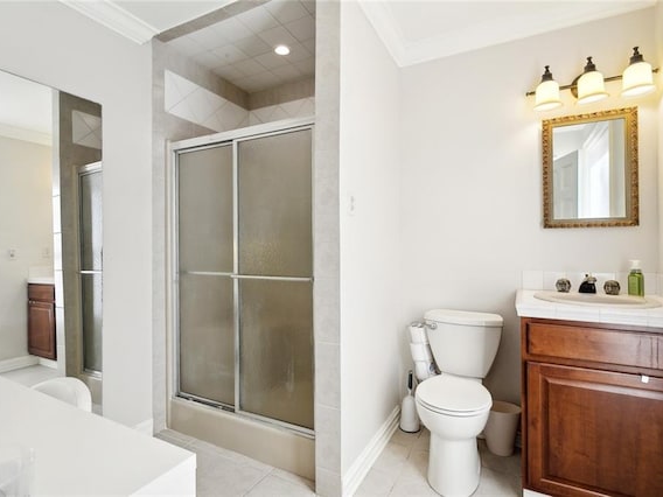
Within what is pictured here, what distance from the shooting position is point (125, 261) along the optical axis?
219 centimetres

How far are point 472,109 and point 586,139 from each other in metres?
0.68

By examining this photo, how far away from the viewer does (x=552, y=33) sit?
2.21 meters

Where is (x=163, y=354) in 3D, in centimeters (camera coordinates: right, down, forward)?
(-110, 70, 241)

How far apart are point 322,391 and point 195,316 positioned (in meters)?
1.09

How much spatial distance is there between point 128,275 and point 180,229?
0.44 m

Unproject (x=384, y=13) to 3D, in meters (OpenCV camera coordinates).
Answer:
(0.31, -1.36, 2.13)

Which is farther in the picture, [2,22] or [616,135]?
[616,135]

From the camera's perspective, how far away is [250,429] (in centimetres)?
210

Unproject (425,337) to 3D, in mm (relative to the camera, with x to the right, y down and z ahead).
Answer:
(593, 563, 2320)

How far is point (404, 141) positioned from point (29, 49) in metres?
2.16

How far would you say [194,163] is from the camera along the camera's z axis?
2.42m

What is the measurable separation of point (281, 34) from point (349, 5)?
0.71 m

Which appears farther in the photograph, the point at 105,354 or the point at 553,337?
the point at 105,354

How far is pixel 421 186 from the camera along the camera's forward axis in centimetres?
255

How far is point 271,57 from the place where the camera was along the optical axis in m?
2.68

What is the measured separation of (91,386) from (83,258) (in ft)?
2.37

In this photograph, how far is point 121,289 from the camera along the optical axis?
217 cm

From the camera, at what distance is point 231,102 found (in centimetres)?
309

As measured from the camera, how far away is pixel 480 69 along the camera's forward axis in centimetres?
239

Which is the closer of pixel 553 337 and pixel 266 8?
pixel 553 337
